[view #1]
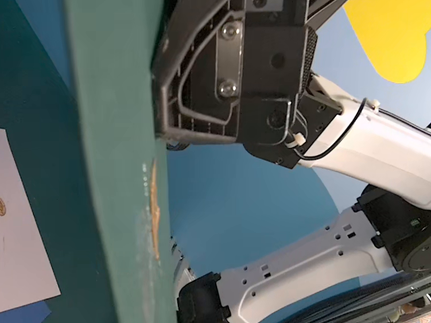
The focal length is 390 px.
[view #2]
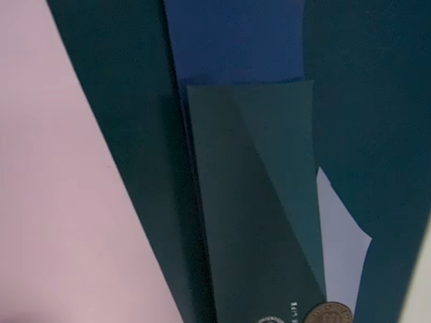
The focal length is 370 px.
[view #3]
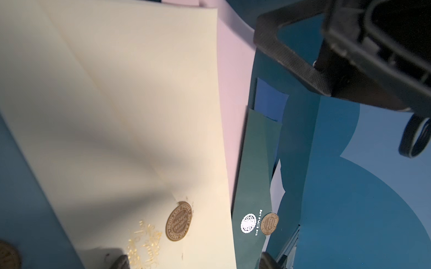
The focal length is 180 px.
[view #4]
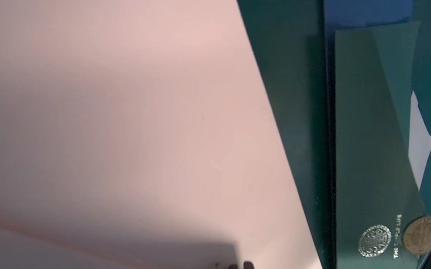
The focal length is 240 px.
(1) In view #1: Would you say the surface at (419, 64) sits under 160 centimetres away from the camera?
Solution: yes
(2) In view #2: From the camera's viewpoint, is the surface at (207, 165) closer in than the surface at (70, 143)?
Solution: no
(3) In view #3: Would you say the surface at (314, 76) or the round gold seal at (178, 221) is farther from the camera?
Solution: the surface at (314, 76)
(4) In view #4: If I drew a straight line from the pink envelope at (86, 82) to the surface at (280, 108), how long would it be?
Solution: 6.8 centimetres
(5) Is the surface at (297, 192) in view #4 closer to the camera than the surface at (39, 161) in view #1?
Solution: yes
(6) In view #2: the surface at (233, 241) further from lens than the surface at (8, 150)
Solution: yes
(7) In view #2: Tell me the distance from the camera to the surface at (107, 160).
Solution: 12.8 centimetres
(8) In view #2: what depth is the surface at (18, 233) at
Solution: 9.9 centimetres
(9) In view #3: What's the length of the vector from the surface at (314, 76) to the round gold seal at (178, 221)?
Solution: 13.2 centimetres
